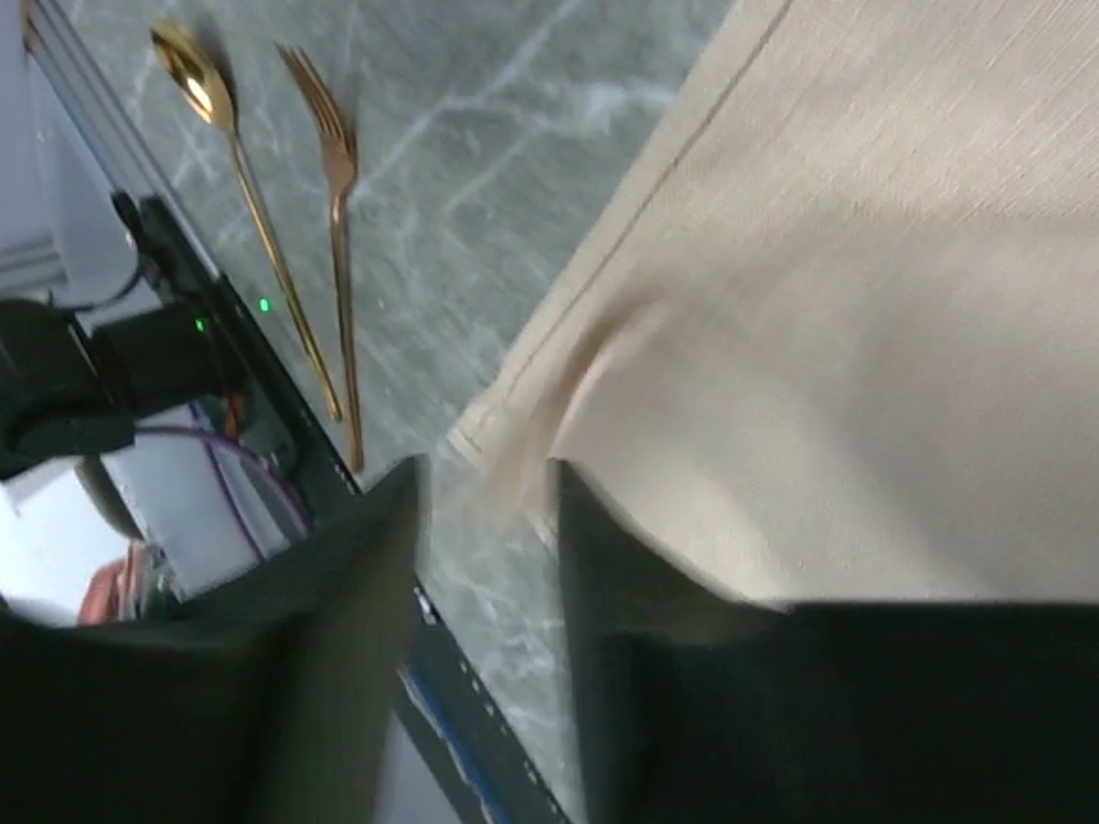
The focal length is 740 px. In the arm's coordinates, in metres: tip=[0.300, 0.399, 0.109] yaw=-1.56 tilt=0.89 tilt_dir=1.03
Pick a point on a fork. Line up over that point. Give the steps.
Fork: pixel (339, 158)
Going straight down, the gripper lands at: (725, 354)
Offset right in the image ≈ -0.182 m
Offset up in the image ≈ 0.033 m
Image right, in the arm's axes = (cos(yaw), sin(yaw)) = (cos(-1.56), sin(-1.56)) = (0.011, -1.000)
Image up, in the arm's axes = (-sin(yaw), cos(yaw)) = (1.000, 0.011)
Move = offset right × image right + offset up × image up = -0.182 × (0.011, -1.000) + 0.033 × (1.000, 0.011) = (0.031, 0.182) m
Target = tip + move = (0.300, 0.399) + (0.031, 0.182) = (0.331, 0.581) m
Distance to move = √(0.031² + 0.182²) = 0.185 m
Lined up before moving (within 0.02 m)? 0.185 ≥ 0.02, so no
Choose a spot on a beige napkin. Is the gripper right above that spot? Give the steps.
Beige napkin: pixel (812, 350)
Going straight down, the gripper lands at: (725, 354)
Offset right in the image ≈ 0.023 m
Offset up in the image ≈ 0.009 m
Image right, in the arm's axes = (cos(yaw), sin(yaw)) = (cos(-1.56), sin(-1.56)) = (0.011, -1.000)
Image up, in the arm's axes = (-sin(yaw), cos(yaw)) = (1.000, 0.011)
Move = offset right × image right + offset up × image up = 0.023 × (0.011, -1.000) + 0.009 × (1.000, 0.011) = (0.009, -0.023) m
Target = tip + move = (0.300, 0.399) + (0.009, -0.023) = (0.309, 0.376) m
Distance to move = √(0.009² + (-0.023)²) = 0.025 m
Lined up (within 0.02 m)? 0.025 ≥ 0.02, so no
